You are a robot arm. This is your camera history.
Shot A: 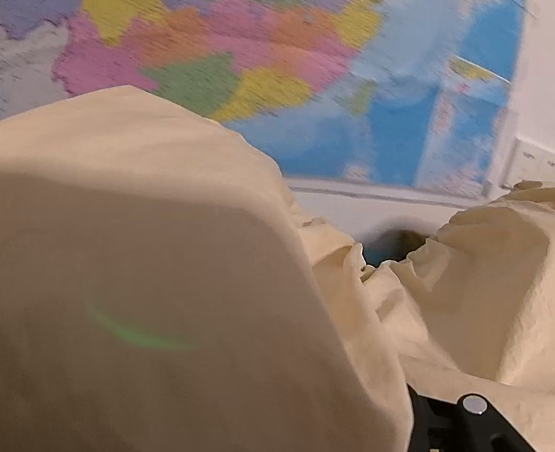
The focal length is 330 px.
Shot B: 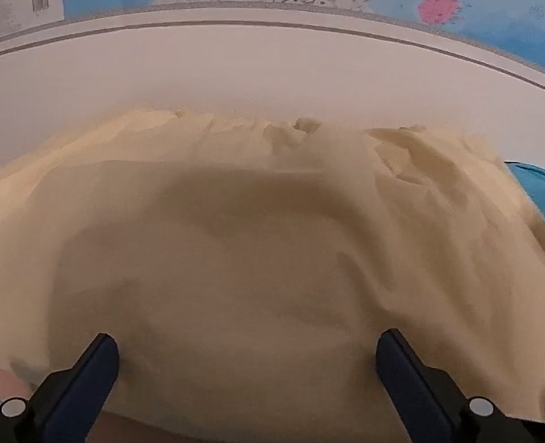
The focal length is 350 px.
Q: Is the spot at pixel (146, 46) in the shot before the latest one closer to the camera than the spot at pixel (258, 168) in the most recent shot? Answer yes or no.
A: No.
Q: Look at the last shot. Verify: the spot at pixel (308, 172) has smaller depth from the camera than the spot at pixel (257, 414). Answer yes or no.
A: No.
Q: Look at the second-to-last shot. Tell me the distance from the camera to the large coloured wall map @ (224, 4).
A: 26 cm.
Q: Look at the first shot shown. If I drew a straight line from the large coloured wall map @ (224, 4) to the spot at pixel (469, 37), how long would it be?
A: 28 cm.
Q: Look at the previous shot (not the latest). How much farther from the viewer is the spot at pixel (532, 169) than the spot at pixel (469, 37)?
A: 12 cm.
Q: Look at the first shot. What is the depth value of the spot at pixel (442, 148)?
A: 38 cm.
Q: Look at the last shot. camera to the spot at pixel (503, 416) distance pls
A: 6 cm.
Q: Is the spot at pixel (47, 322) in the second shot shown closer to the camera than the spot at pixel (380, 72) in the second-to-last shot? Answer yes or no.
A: Yes.
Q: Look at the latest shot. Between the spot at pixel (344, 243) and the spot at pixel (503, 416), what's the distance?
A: 8 cm.
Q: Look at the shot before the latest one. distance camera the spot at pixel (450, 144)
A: 37 cm.
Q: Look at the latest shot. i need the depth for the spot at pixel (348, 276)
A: 12 cm.
